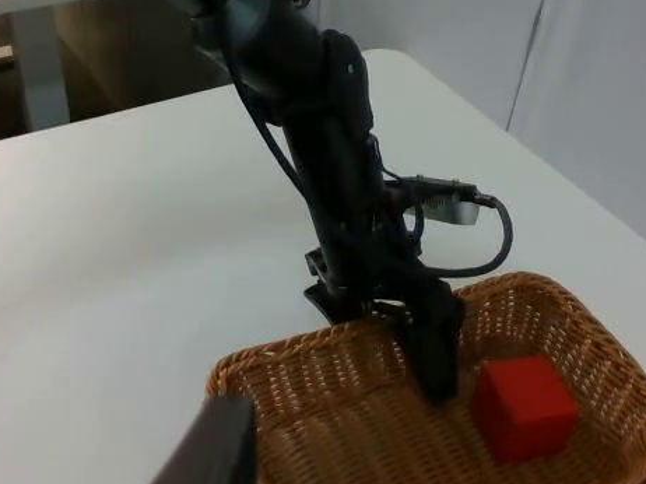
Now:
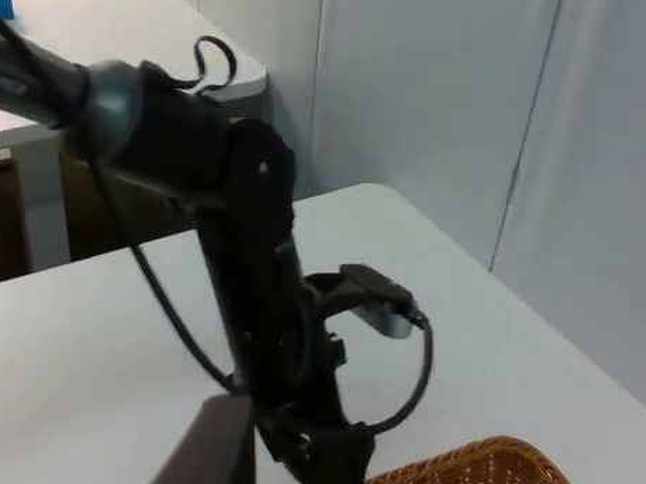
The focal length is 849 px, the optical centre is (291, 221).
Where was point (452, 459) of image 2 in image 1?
[472, 293]
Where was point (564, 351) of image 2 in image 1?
[582, 205]
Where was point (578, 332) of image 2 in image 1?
[596, 185]
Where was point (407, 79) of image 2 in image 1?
out of view
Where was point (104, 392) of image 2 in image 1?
[117, 241]
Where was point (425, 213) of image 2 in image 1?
[439, 77]
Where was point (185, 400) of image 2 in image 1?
[199, 249]
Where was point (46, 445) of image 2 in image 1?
[61, 288]
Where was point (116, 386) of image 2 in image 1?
[129, 236]
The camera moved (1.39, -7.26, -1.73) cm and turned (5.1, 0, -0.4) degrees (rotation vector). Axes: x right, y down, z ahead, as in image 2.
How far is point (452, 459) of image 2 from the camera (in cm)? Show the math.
In image 1: (472, 293)
Lens distortion: small
With the camera's turn undone = (472, 293) rotated by (-5.1, 0, 0.4) degrees = (473, 371)
Disparity in y = 371 - 459 = -88 px
Pixels from centre = 371 - 221 = 150 px
Depth = (focal length · move down - pixels from centre · move ahead) / disparity = (849 · (-7.26) - 150 · (-1.73)) / (-88) = (-6163.74 - (-259.5)) / (-88) = -5904.24 / (-88) = 67.1 cm
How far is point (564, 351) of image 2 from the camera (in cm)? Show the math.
In image 1: (582, 205)
Lens distortion: small
With the camera's turn undone = (582, 205) rotated by (-5.1, 0, 0.4) degrees = (583, 283)
Disparity in y = 283 - 351 = -68 px
Pixels from centre = 283 - 221 = 62 px
Depth = (focal length · move down - pixels from centre · move ahead) / disparity = (849 · (-7.26) - 62 · (-1.73)) / (-68) = (-6163.74 - (-107.26)) / (-68) = -6056.48 / (-68) = 89.1 cm
